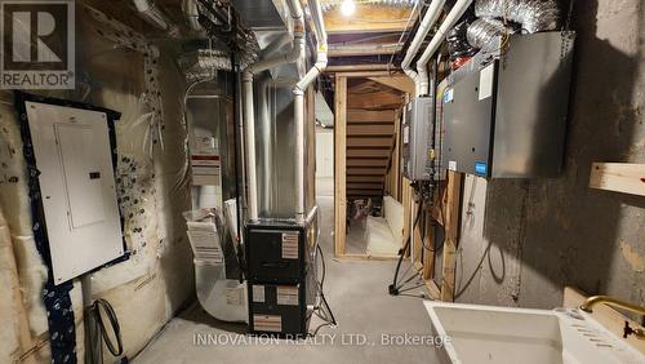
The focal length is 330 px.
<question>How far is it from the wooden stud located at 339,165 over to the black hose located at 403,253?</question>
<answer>~1.3 metres.</answer>
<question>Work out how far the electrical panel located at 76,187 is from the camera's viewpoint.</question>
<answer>~1.9 metres.</answer>
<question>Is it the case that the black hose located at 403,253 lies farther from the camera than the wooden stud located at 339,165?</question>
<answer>No.</answer>
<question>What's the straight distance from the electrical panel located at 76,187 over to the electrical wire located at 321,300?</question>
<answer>~2.1 metres.</answer>
